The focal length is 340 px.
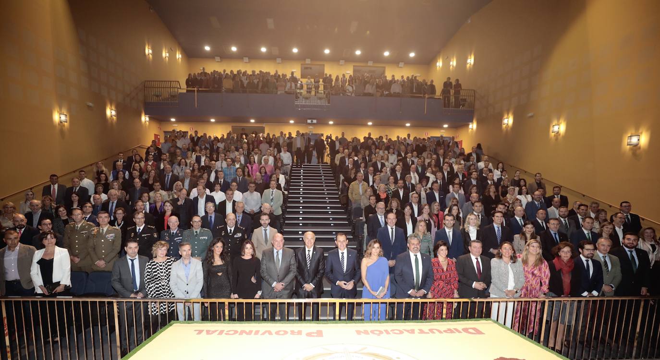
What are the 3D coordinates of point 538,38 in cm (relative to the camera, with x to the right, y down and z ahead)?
(736, -500, 1191)

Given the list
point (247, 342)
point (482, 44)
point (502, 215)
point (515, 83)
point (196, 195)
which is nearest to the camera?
point (247, 342)

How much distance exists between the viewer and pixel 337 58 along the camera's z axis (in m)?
22.6

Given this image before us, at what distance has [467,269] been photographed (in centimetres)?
454

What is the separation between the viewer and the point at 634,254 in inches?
205

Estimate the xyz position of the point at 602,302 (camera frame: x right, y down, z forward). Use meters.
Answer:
(4.21, 1.89, 5.23)

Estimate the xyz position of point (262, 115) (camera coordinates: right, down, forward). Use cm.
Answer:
(-339, -327, 1709)

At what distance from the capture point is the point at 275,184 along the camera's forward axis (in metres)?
8.44

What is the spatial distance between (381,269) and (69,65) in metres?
11.5

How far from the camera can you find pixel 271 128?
21.8m

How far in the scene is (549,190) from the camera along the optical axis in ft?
35.8

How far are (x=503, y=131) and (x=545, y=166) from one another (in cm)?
331

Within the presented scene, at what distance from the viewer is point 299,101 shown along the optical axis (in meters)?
17.2

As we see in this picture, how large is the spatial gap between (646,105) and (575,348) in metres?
7.05

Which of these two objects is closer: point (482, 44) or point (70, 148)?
point (70, 148)

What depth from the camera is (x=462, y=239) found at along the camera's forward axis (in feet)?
18.9

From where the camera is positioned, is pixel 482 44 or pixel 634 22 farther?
pixel 482 44

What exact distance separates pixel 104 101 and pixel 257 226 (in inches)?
372

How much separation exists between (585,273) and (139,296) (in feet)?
19.9

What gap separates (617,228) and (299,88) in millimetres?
14162

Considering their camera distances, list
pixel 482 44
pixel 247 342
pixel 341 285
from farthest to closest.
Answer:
1. pixel 482 44
2. pixel 341 285
3. pixel 247 342

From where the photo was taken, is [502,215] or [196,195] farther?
[196,195]

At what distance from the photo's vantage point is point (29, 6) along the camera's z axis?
8.73m
